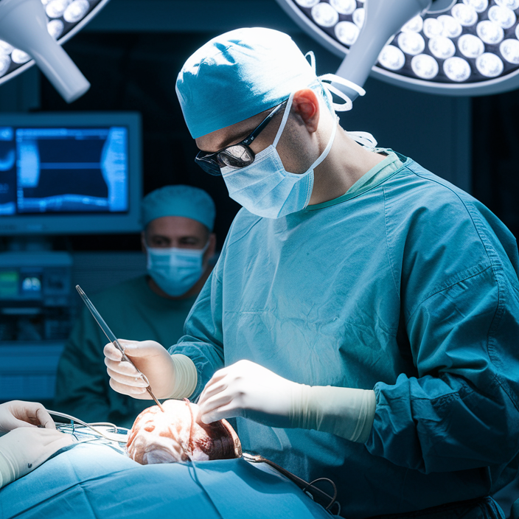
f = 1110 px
### Which lies at the greater depth: the blue scrub cap with ties seen at (248,79) or the wall-mounted monitor seen at (32,174)?
Options: the blue scrub cap with ties | the wall-mounted monitor
the wall-mounted monitor

### How far away from the viewer does the white latex glove seen at (287,402) sit?
Options: 2.45 m | 1.37 m | 0.76 m
1.37 m

### distance the point at (354,427) and the white latex glove seen at (287,402)
Options: 0.05 m | 0.09 m
0.09 m

### Between the wall-mounted monitor seen at (32,174) and the point at (381,439), what's the distance?
Options: 1.64 m | 2.81 m
1.64 m

### Estimate how far from the lens the point at (486,359) is.
Options: 0.62 m | 1.33 m
1.33 m

### What distance separates the point at (381,439) from the camera?
Options: 0.87 m | 0.57 m | 1.33 m
1.33 m

